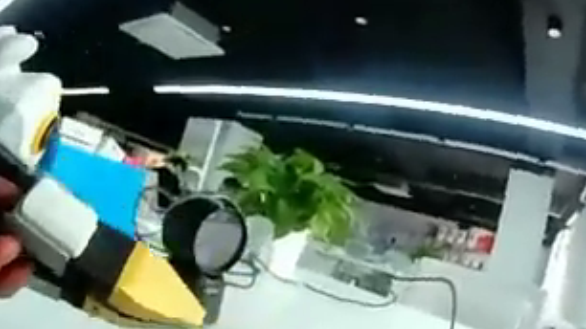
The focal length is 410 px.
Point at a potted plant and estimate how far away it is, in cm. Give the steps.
Position in the image: (290, 190)
Endpoints: (260, 215), (335, 177)
Apparent span = √((335 − 260)² + (215 − 177)²) = 84 px
Physical span ≈ 20.2 cm
Distance = focal length × physical span ÷ apparent span = 410 × 20.2 ÷ 84 = 98.6 cm
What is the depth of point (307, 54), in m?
3.940
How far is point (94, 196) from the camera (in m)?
0.707
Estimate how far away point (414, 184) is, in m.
5.189
